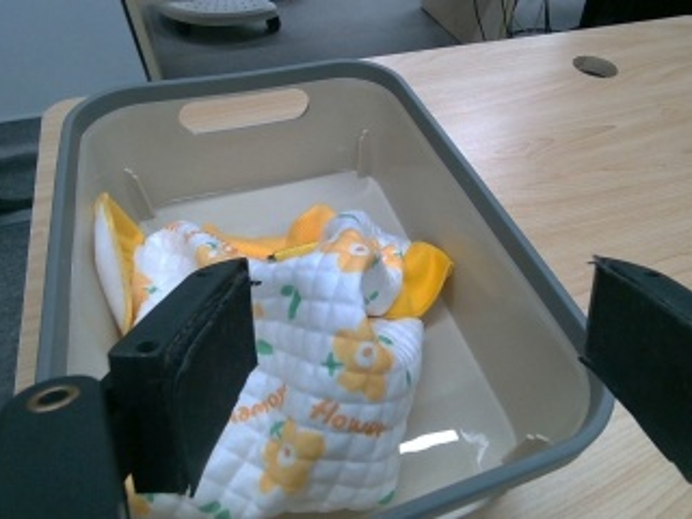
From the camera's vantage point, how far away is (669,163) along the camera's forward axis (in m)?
0.39

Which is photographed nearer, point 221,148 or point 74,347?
point 74,347

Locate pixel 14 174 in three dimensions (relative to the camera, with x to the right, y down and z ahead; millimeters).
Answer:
(-859, -222, 1260)

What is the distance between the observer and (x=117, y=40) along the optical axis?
1.23 meters

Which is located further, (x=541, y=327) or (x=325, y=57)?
(x=325, y=57)

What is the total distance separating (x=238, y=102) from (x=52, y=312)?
30.9 cm

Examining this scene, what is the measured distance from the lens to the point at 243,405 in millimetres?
193

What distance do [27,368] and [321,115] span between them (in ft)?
0.76

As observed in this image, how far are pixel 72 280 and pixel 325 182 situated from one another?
196mm

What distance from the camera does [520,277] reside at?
207mm

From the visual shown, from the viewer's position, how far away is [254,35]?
173.4 centimetres

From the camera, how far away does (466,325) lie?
0.861 feet

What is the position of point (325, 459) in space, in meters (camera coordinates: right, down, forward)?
(-0.007, 0.073, 0.172)

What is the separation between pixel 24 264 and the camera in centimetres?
106.4

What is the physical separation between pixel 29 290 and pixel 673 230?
0.44 meters

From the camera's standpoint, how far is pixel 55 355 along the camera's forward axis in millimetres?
168

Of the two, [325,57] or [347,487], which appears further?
[325,57]

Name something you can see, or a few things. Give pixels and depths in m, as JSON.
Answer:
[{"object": "cloth", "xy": [340, 347], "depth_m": 0.170}]
